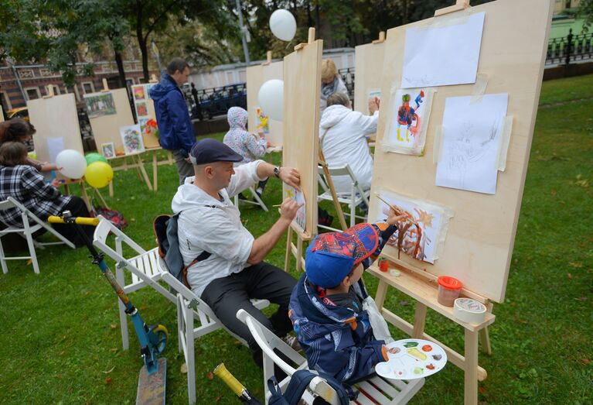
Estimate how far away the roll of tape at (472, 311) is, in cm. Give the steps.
Edge pixels: (453, 311), (486, 311)
Physical size ≈ 13.6 cm
Size in the image = 486 - 453 = 33 px
Focal length ≈ 350 px
Depth = focal length × physical size / size in the image = 350 × 13.6 / 33 = 144.2 cm
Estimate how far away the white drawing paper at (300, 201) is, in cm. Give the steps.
Edge pixels: (294, 189), (304, 230)
Physical size ≈ 27.8 cm
Size in the image = √((304 - 294)² + (230 - 189)²) = 42 px
Depth = focal length × physical size / size in the image = 350 × 27.8 / 42 = 231.7 cm
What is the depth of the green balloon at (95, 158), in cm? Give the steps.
Edge pixels: (85, 160), (105, 157)
Physical size ≈ 29.2 cm
Size in the image = √((105 - 85)² + (160 - 157)²) = 20 px
Depth = focal length × physical size / size in the image = 350 × 29.2 / 20 = 511.0 cm
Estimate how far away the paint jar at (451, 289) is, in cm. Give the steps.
Edge pixels: (449, 276), (449, 307)
Physical size ≈ 13.4 cm
Size in the image = 307 - 276 = 31 px
Depth = focal length × physical size / size in the image = 350 × 13.4 / 31 = 151.3 cm
